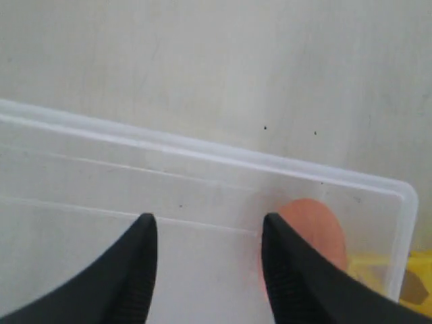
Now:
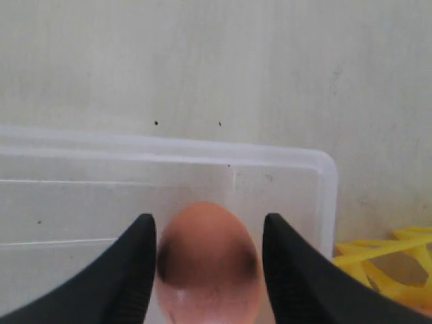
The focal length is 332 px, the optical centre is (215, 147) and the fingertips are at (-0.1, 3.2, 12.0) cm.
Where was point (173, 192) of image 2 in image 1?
[273, 198]
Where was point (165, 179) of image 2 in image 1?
[267, 187]
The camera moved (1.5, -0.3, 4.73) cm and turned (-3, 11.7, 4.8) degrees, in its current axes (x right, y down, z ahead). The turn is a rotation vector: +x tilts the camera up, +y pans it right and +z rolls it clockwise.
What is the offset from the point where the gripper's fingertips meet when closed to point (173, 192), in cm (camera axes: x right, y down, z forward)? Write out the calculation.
Match in image 1: (273, 198)
Lens distortion: small
With the camera's turn undone = (273, 198) rotated by (3, -11.7, -4.8) degrees = (208, 178)
Parallax in x = 208 - 173 = 35 px
Pixels from centre = 208 - 215 = -7 px
Depth = (focal length * move right - pixels from centre * move ahead) / parallax = (332 * 1.5 - (-7) * 4.73) / 35 = (498 - (-33.11)) / 35 = 531.11 / 35 = 15.2 cm
Right of the camera = (x - centre x) * depth / focal length = (173 - 215) * 15.2 / 332 = -1.9 cm
Down from the camera = (y - centre y) * depth / focal length = (192 - 147) * 15.2 / 332 = 2.1 cm
From the fingertips = (right, down, depth) - fingertips = (-1.9, 2.1, 15.2) - (-0.1, 3.2, 12.0) = (-1.8, -1.1, 3.2) cm
Between the fingers? no
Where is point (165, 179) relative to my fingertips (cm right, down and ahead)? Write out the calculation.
Match in image 1: (267, 187)
Lens distortion: small
With the camera's turn undone = (267, 187) rotated by (3, -11.7, -4.8) degrees = (201, 167)
Parallax in x = 201 - 165 = 36 px
Pixels from centre = 201 - 215 = -14 px
Depth = (focal length * move right - pixels from centre * move ahead) / parallax = (332 * 1.5 - (-14) * 4.73) / 36 = (498 - (-66.22)) / 36 = 564.22 / 36 = 15.7 cm
Right of the camera = (x - centre x) * depth / focal length = (165 - 215) * 15.7 / 332 = -2.4 cm
Down from the camera = (y - centre y) * depth / focal length = (179 - 147) * 15.7 / 332 = 1.5 cm
From the fingertips = (right, down, depth) - fingertips = (-2.4, 1.5, 15.7) - (-0.1, 3.2, 12.0) = (-2.3, -1.7, 3.7) cm
Between the fingers? no
